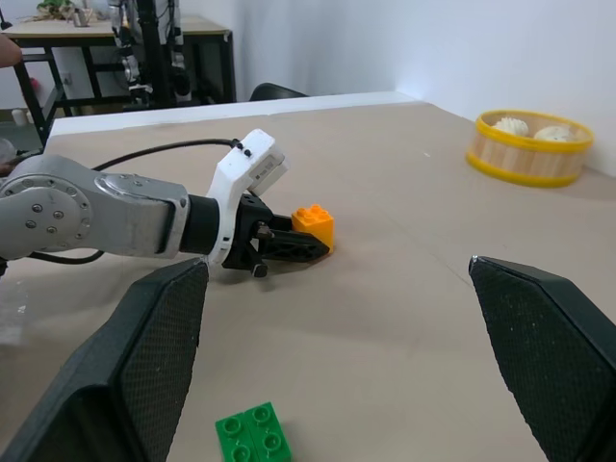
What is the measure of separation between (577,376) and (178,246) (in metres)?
0.269

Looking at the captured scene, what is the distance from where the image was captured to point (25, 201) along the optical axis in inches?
8.80

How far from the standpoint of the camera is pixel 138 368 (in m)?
0.061

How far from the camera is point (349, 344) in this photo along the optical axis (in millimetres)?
271

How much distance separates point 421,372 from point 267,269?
152 millimetres

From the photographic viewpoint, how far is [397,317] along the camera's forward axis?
0.973ft

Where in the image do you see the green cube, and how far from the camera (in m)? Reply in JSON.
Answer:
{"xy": [246, 438], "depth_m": 0.196}

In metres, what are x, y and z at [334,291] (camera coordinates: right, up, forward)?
(0.027, -0.050, 0.318)

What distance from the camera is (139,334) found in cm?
6.2

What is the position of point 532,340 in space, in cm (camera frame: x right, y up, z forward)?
(4.6, -2.2, 7.5)

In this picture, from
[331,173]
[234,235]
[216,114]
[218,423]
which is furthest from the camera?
[216,114]

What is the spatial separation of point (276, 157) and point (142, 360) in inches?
9.84

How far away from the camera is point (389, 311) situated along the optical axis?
11.87 inches

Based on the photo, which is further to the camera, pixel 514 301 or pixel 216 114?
pixel 216 114

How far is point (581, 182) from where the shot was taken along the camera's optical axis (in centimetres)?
54.8

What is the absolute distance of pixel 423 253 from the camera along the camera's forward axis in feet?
1.223

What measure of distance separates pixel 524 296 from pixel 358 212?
0.360 metres

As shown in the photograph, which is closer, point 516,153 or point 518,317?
point 518,317
